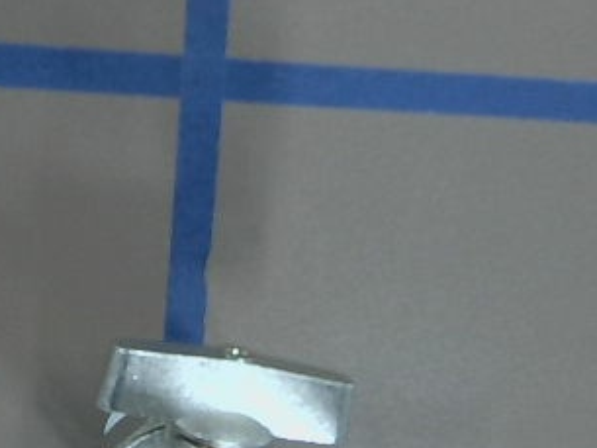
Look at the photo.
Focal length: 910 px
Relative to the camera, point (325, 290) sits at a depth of 22.5 cm.
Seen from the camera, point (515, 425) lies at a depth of 24.4 cm.
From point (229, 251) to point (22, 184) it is 5.1 cm.
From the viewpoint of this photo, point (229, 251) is 21.8 cm away.
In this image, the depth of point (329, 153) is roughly 21.7 cm.
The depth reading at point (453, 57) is 21.8 cm.
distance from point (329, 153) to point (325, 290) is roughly 3.4 cm
